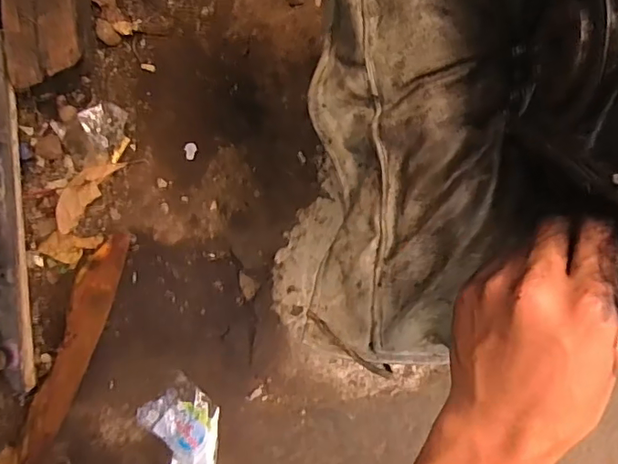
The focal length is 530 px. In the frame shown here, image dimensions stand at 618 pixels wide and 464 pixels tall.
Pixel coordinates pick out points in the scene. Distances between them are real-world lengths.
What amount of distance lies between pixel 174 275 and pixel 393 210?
60.0cm

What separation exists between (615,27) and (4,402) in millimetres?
954

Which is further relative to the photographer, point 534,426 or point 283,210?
point 283,210

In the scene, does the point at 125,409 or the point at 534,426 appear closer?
the point at 534,426

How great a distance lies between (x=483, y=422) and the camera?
0.252 meters

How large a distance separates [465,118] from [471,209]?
65mm

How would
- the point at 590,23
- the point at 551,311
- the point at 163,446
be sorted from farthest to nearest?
the point at 163,446, the point at 590,23, the point at 551,311

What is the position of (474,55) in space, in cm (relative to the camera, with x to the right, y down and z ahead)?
(11.8, -12.7, 36.8)

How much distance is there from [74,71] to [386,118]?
701 millimetres

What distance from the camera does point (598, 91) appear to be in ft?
0.827

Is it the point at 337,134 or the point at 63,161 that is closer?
the point at 337,134

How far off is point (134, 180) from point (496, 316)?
78.5 cm

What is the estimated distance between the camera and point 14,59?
826 millimetres

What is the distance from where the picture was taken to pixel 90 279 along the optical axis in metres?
0.870

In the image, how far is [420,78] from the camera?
370 mm

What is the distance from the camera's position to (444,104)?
1.199 ft

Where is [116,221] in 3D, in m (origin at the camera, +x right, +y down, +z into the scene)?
(-0.326, -0.020, 0.904)

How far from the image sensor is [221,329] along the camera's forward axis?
912 millimetres

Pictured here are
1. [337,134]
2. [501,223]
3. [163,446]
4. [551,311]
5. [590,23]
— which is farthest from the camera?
[163,446]

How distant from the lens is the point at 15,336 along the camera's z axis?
0.824 m

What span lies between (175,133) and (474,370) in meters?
0.776

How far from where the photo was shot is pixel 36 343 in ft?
2.839

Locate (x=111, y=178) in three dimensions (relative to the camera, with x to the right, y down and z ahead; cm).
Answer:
(-33.5, -9.3, 90.3)
